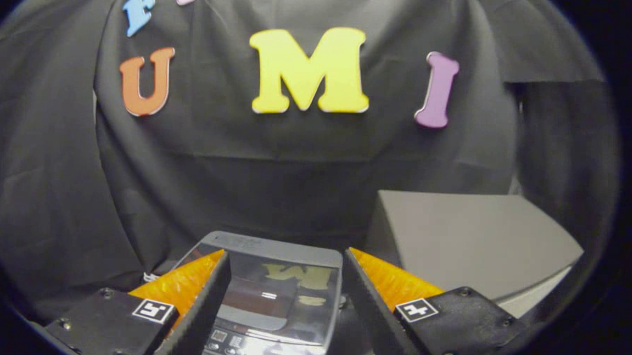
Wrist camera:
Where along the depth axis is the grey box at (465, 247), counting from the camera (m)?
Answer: The grey box at (465, 247) sits about 0.22 m away.
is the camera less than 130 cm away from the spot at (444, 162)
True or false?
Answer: true
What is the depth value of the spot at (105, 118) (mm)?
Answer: About 702 mm.
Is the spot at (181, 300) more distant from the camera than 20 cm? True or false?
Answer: false
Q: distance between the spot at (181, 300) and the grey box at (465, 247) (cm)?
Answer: Straight line: 29 cm.
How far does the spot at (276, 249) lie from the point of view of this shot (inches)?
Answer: About 19 in from the camera.
